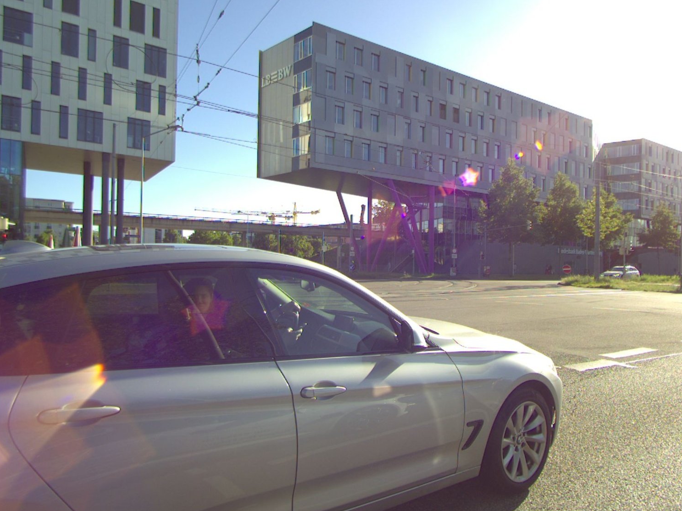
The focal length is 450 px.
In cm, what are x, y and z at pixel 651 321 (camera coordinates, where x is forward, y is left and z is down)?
(1144, -756, 154)

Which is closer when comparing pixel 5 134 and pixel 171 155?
pixel 5 134

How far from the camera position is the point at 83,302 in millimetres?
2354

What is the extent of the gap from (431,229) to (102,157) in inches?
1659

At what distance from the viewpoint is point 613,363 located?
6.79 metres

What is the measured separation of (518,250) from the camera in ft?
246

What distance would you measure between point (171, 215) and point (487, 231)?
44590 mm

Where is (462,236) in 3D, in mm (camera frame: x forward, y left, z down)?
(70294, -18454, -2820)

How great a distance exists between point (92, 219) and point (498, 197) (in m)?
50.9

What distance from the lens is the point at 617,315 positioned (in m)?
12.5

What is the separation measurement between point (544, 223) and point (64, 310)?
66.4m

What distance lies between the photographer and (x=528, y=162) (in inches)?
3013

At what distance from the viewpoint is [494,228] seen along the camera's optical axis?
5528 cm

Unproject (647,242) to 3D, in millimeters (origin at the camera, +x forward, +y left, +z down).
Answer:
(80328, -52386, -2082)

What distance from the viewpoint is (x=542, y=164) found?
79.0m

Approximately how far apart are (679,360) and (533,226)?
52.7 meters

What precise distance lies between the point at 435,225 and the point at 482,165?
444 inches

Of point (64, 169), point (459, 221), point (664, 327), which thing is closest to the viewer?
point (664, 327)

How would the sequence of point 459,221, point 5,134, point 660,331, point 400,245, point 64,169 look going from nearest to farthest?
point 660,331, point 5,134, point 64,169, point 459,221, point 400,245

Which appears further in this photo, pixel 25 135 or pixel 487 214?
pixel 487 214

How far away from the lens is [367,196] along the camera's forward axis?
2942 inches

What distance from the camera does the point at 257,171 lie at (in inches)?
2313

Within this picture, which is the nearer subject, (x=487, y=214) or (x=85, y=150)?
(x=85, y=150)
